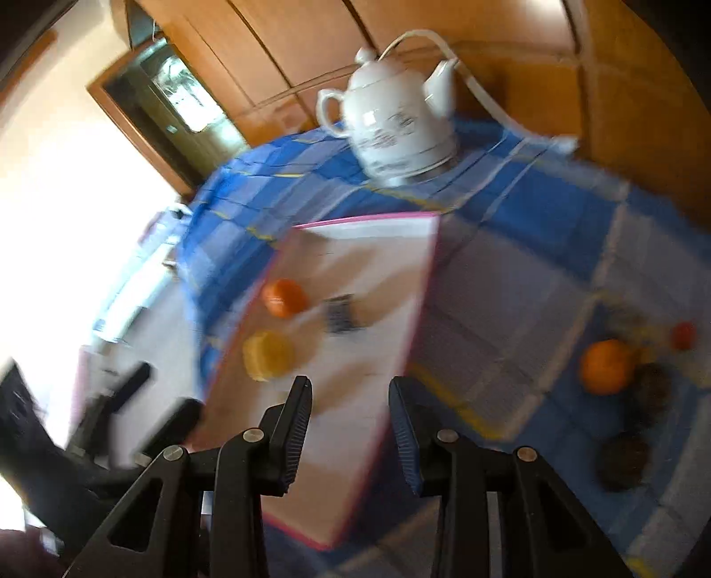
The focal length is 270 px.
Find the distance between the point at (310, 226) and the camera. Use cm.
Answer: 33.1
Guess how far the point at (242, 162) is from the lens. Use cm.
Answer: 77.6
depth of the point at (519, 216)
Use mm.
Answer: 233
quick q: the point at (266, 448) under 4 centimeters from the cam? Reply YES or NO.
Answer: NO.
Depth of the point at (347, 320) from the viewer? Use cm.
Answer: 22.5
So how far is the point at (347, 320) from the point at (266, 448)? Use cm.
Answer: 15.8
